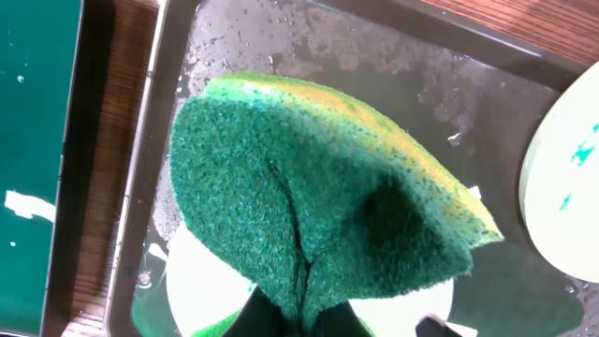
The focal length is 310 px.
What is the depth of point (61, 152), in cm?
19.2
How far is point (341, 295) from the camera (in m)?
0.065
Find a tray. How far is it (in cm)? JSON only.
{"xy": [464, 84], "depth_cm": 19.5}
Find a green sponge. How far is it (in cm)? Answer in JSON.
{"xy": [323, 204], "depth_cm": 6.8}
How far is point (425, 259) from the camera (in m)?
0.062
